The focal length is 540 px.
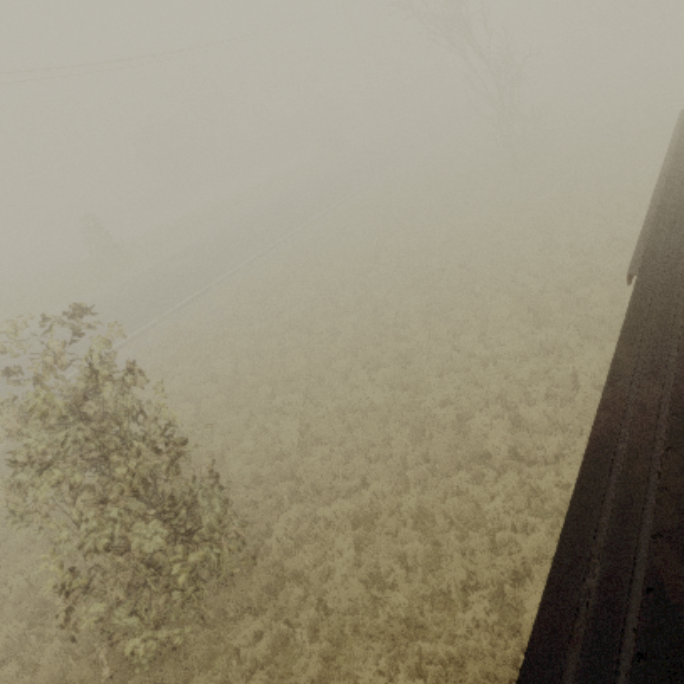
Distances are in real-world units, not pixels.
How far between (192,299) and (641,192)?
1952 cm

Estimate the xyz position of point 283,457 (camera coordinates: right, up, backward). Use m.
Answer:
(-1.32, -2.70, -13.72)

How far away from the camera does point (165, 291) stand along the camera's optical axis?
26194 millimetres

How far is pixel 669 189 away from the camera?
6.85m

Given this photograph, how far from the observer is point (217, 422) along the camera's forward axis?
50.9 feet

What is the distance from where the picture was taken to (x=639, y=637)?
2.55 m

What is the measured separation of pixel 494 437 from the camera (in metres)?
11.5

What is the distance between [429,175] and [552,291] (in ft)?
57.0

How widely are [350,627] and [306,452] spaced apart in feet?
15.8

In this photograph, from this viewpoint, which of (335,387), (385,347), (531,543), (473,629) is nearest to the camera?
(473,629)

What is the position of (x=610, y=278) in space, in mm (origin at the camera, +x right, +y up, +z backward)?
(8209, 1955, -15302)

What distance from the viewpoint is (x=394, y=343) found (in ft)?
51.8

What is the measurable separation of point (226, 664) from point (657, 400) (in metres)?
8.28

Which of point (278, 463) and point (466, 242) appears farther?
point (466, 242)

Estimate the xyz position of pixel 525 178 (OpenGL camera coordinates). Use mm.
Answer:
(8890, 7946, -24413)

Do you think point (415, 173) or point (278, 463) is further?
point (415, 173)

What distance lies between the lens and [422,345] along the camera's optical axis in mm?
15618

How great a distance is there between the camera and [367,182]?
3388 cm

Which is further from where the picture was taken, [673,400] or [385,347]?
[385,347]

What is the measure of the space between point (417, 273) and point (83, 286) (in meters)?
20.4

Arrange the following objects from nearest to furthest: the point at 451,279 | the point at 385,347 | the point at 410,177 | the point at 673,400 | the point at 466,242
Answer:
the point at 673,400, the point at 385,347, the point at 451,279, the point at 466,242, the point at 410,177
